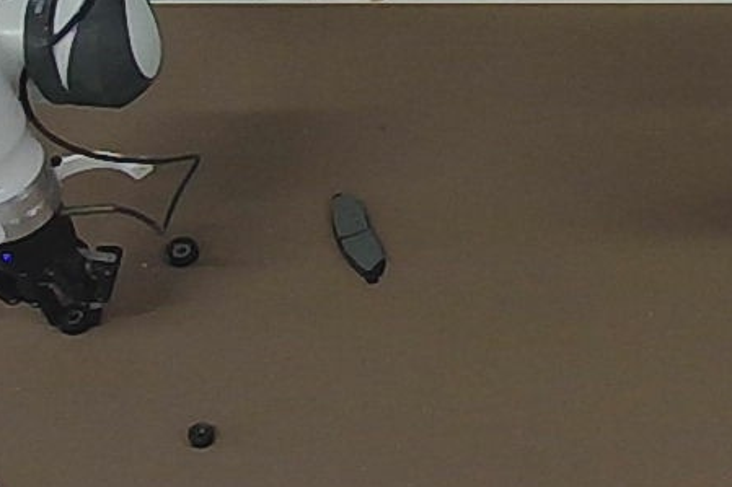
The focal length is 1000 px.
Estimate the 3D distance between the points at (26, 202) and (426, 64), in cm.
50.5
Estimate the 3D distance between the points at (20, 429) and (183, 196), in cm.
28.0
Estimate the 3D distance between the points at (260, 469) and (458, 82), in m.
0.495
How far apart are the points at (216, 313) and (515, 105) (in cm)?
40.3
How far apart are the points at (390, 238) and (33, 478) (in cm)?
39.1
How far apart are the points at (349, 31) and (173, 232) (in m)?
0.334
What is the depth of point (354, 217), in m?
1.041
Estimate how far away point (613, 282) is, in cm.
101.4
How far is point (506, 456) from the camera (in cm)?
89.9
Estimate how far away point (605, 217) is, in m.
1.059
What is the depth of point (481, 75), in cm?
117.3
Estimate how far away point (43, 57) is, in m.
0.771
